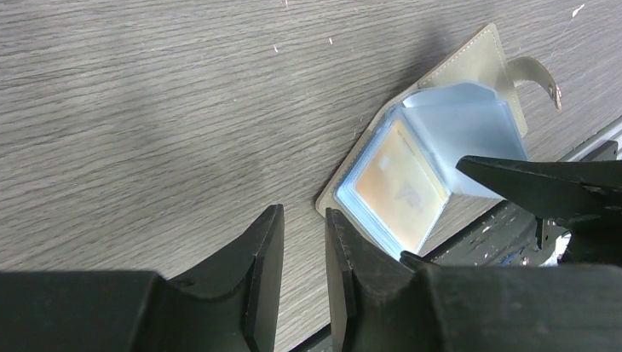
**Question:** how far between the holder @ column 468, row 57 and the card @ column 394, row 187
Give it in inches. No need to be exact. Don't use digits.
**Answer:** four inches

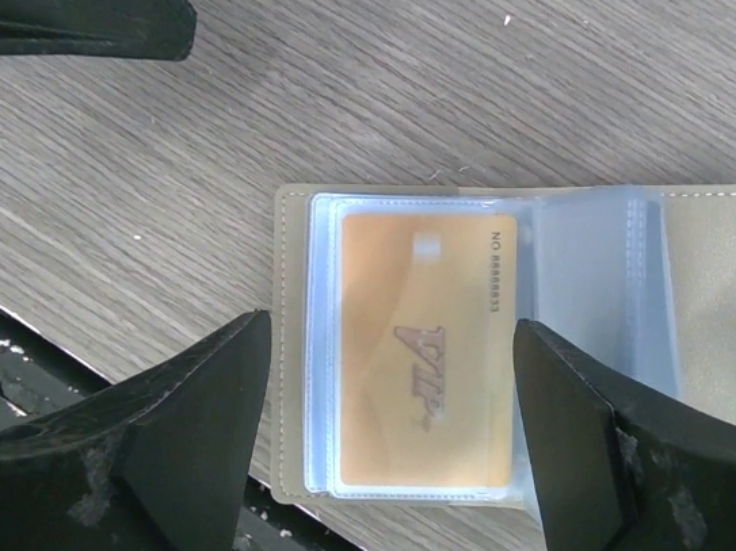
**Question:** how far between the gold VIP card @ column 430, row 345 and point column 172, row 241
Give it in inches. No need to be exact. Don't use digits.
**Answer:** four inches

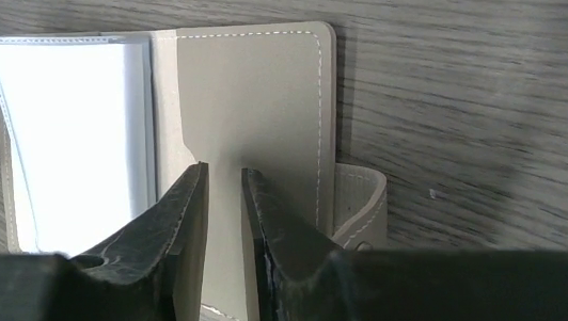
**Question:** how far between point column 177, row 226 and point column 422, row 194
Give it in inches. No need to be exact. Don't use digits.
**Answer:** three inches

